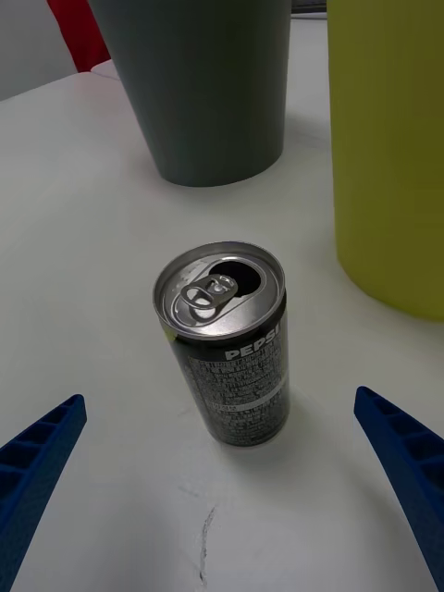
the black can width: 4.8 cm
